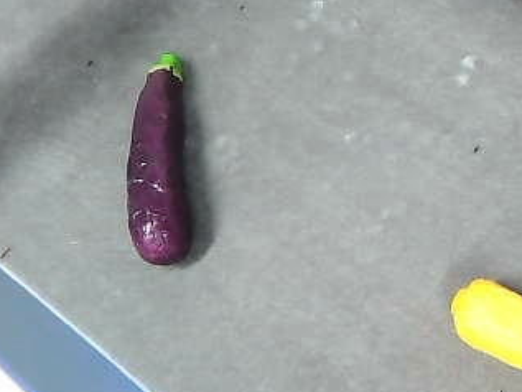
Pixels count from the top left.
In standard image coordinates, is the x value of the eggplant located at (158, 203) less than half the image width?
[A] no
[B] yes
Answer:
B
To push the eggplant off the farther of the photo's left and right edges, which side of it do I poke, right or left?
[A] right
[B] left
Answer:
B
